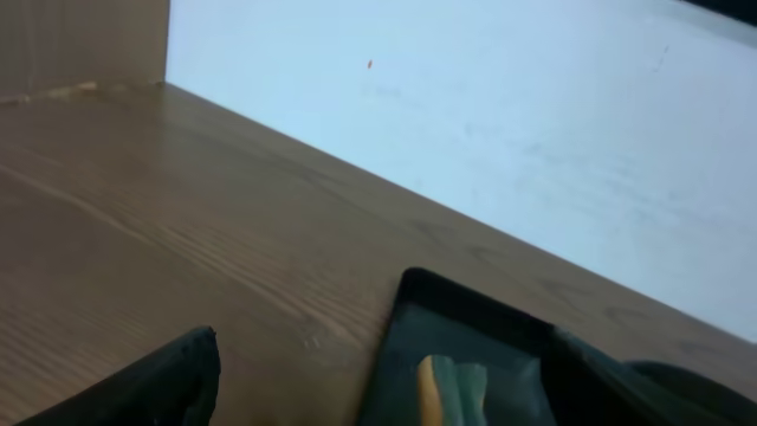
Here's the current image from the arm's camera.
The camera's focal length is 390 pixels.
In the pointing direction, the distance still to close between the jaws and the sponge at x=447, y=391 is 5.1 in.
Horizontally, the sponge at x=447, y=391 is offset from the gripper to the right.
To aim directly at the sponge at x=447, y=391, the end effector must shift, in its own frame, down.
